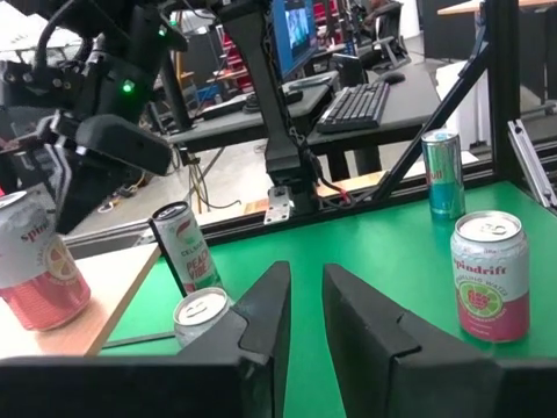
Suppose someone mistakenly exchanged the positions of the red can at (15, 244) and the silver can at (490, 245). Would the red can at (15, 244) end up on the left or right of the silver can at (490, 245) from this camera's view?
Right
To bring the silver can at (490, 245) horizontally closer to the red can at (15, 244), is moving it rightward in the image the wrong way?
Yes
